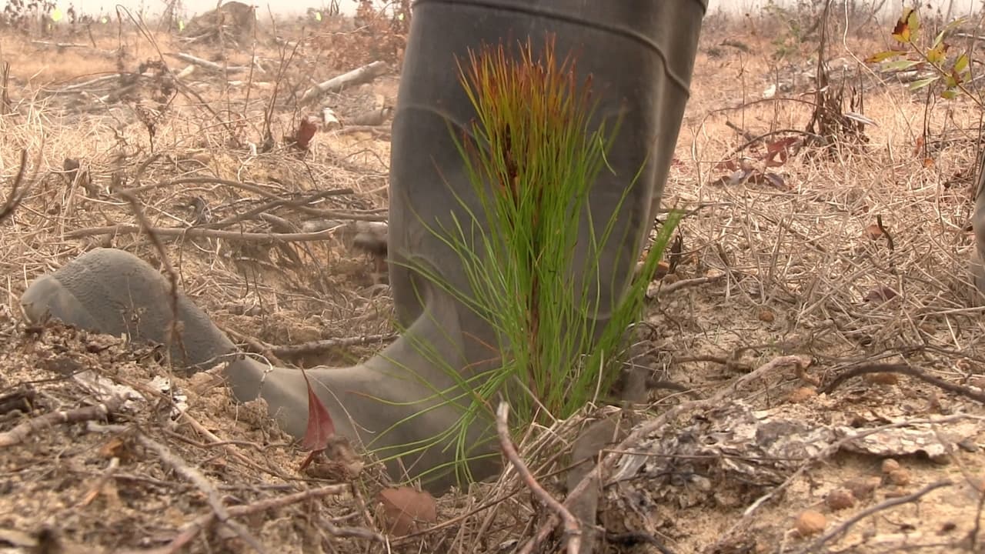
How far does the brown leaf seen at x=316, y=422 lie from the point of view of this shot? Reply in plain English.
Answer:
1.1 metres.
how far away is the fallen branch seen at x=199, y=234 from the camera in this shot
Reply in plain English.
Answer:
About 1.6 metres from the camera.
